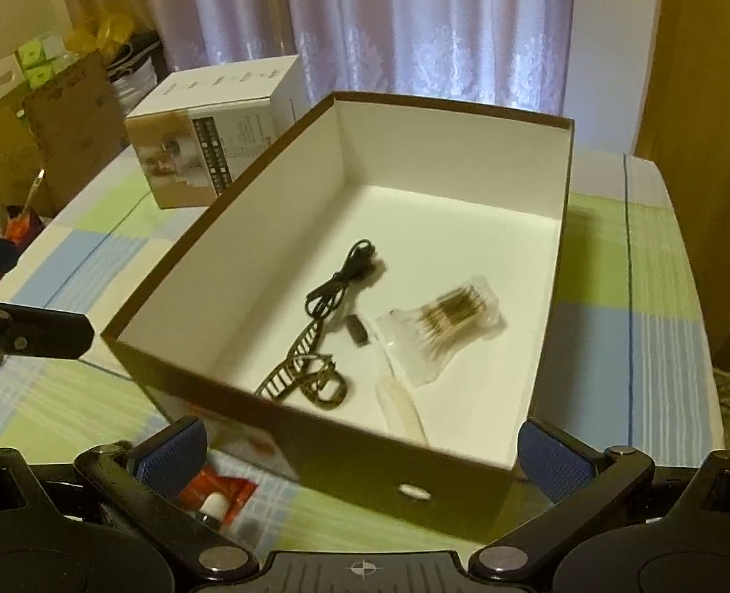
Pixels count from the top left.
Please report the distance between the lens and pixel (284, 445). Report lengths in millimetres. Tell me briefly. 253 mm or so.
Please report the distance between the lens and pixel (427, 67). Report lengths in millimetres. Tell me briefly. 1371 mm or so.
Please report the distance between the lens and pixel (126, 140). Report lengths in millimetres. Tell me briefly. 1376 mm or so.
Please report the distance between the lens and pixel (8, 146). Report lengths in millimetres. Tell me briefly. 969 mm or so.
Please report the distance between the lens and pixel (606, 122). Report lengths in millimetres. Tell me briefly. 725 mm or so.
Please report the distance between the lens and pixel (228, 26). Report lengths in millimetres. Tell me briefly. 1349 mm or so.
